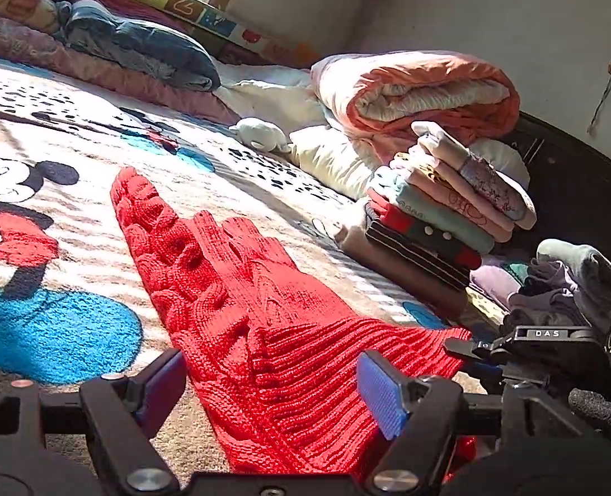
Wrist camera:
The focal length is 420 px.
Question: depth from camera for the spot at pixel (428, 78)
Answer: 1.072 m

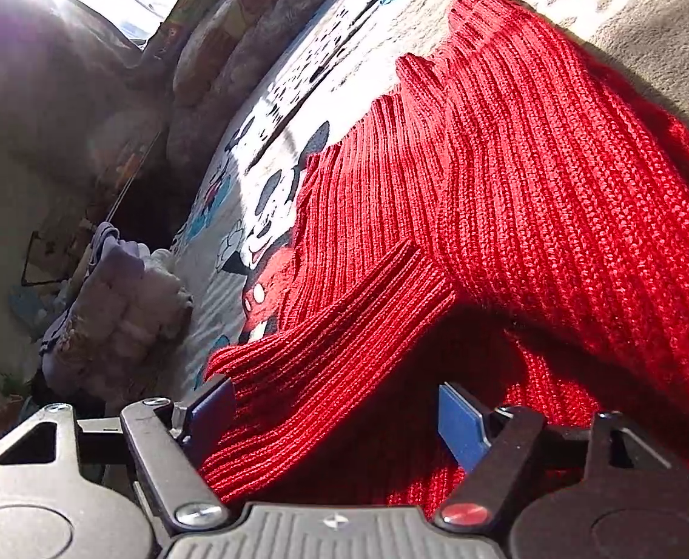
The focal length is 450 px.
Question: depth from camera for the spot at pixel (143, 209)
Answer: 1.620 m

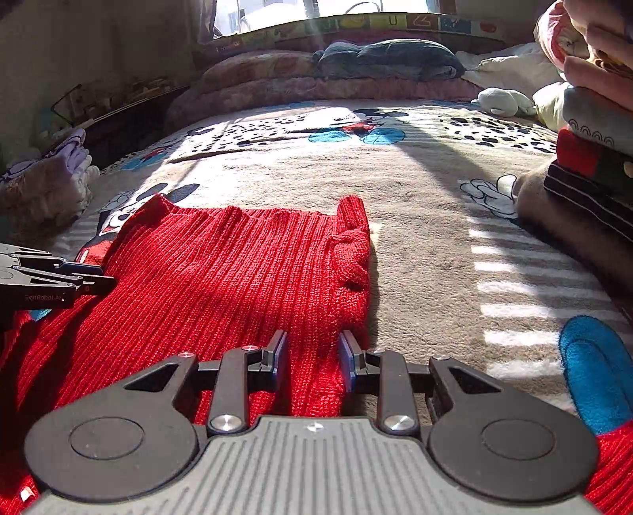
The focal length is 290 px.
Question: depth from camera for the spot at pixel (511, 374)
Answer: 0.134 m

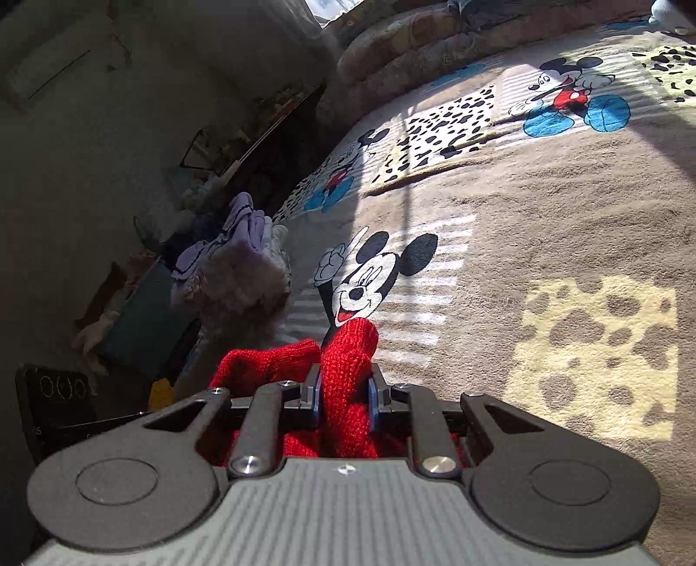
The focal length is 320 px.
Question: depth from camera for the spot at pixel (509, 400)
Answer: 0.215 m

